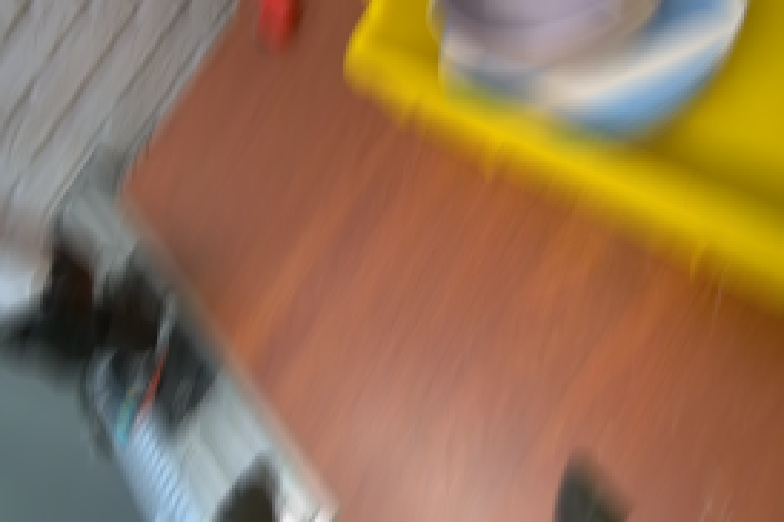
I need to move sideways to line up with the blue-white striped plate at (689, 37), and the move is 17cm to the right.
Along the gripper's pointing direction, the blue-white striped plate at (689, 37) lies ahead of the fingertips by 24cm.
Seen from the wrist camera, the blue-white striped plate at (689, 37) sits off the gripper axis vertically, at 4cm up.
